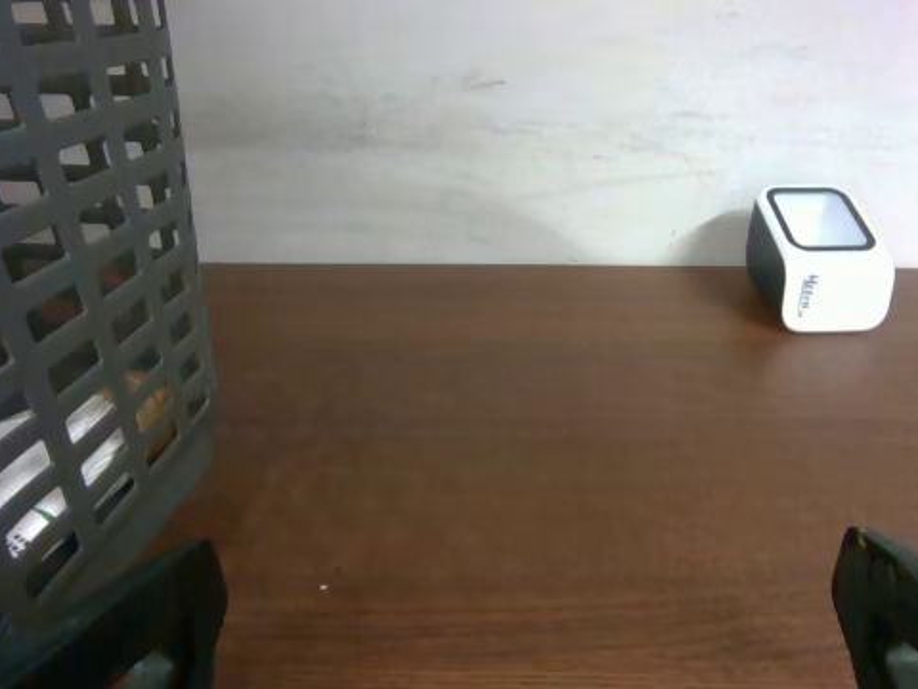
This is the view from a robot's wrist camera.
To line the gripper up with the grey basket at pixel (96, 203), it needs to move 168mm to the left.
From where the picture was taken, the grey basket is about 237mm away.
